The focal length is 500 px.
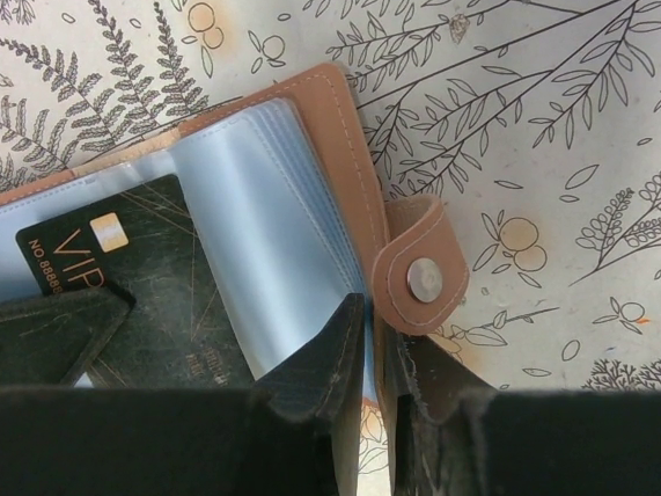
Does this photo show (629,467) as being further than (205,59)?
No

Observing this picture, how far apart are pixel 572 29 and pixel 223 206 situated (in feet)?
0.341

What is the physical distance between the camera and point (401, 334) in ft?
0.372

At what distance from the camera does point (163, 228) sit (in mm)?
164

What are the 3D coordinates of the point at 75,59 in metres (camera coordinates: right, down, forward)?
(-0.082, -0.061, 0.169)

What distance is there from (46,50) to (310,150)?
101 millimetres

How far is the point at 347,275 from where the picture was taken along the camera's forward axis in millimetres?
150

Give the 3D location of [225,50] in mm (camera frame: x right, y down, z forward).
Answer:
(-30, -57, 148)

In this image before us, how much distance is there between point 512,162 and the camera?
127 mm

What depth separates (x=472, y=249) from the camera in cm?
13.9

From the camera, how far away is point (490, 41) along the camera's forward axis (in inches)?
4.71

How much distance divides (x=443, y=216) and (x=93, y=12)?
0.413 feet

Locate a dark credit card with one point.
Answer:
(154, 286)

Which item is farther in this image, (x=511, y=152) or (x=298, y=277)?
(x=298, y=277)

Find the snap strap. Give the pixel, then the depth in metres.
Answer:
(417, 272), 0.121 metres

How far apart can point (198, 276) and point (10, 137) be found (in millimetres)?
93

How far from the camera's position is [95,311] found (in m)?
0.167

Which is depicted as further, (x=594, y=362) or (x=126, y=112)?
(x=126, y=112)

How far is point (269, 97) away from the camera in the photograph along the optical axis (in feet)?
0.471
